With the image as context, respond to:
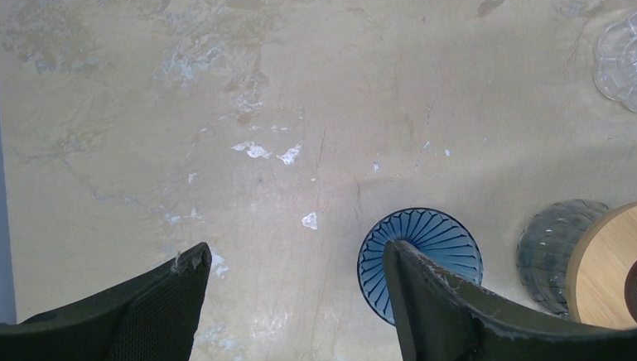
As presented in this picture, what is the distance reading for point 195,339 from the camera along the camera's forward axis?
0.367 m

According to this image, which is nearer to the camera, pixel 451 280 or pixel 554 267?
pixel 451 280

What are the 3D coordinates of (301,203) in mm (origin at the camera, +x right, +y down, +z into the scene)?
(-18, 23, 363)

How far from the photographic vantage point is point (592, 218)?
0.290m

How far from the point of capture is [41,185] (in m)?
0.393

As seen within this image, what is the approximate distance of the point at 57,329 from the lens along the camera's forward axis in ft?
0.209

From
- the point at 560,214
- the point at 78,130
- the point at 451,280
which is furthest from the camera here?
the point at 78,130

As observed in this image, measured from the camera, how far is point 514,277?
0.338 m

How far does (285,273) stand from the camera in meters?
0.361

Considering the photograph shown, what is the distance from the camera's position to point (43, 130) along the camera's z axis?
39.6cm

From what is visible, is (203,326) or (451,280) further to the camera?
(203,326)

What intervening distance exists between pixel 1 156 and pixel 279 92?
1.062 feet

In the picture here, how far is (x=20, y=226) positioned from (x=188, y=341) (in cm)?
39.3

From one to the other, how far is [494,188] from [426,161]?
0.233ft

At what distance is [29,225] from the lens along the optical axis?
39.2 cm

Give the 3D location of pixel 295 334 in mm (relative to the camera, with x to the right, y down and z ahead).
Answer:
(-24, 157, 357)

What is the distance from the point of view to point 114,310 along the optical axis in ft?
0.264

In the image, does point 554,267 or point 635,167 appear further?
point 635,167

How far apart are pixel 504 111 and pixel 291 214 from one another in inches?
9.23

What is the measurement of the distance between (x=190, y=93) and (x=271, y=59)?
93 mm

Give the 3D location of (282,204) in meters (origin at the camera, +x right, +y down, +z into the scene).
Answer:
(-0.037, 0.025, 0.365)

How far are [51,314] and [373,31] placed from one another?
1.172ft

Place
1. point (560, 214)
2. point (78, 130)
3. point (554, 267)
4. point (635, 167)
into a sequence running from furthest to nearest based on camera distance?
point (78, 130) → point (635, 167) → point (560, 214) → point (554, 267)
